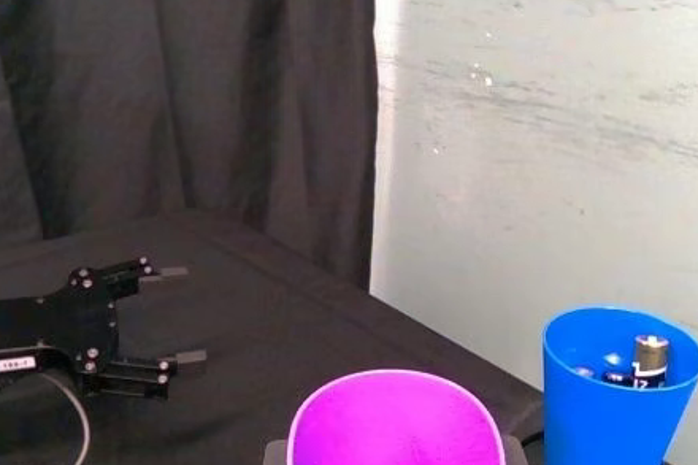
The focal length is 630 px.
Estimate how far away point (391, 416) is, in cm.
16.7
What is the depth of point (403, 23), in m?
0.92
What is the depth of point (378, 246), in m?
1.11
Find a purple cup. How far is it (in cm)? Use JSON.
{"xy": [395, 449], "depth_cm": 17.0}
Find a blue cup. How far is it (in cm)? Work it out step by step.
Position in the image: (609, 434)
Endpoints: (545, 383), (671, 438)
Span in the image = √((671 - 545)² + (438 - 383)²) = 137 px
Physical span ≈ 5.3 cm
Distance = focal length × physical span / span in the image = 630 × 5.3 / 137 = 24.4 cm
